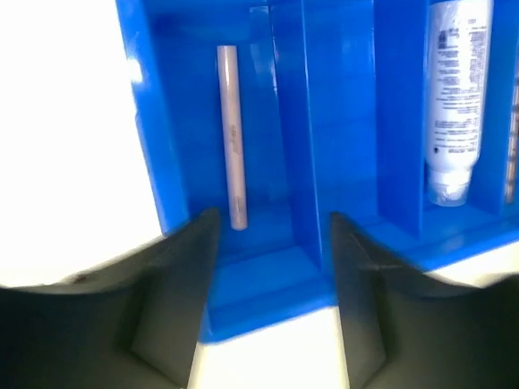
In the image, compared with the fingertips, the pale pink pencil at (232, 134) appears higher.
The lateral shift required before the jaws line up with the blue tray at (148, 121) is 5.6 cm left.
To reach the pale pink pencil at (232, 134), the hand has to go left.
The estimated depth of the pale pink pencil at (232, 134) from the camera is 23.8 cm.
